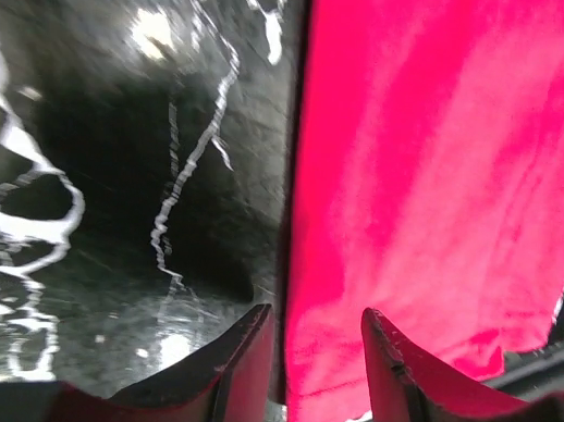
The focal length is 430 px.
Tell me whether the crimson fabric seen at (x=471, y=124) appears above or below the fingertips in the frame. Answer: The crimson fabric seen at (x=471, y=124) appears above the fingertips in the frame.
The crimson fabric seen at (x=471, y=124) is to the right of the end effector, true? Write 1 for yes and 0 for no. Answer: 1
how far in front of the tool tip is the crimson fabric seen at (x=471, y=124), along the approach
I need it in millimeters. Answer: Along the gripper's pointing direction, the crimson fabric seen at (x=471, y=124) lies ahead of the fingertips by 56 millimeters.
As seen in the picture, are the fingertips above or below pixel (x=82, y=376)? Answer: In the picture, the fingertips are above pixel (x=82, y=376).
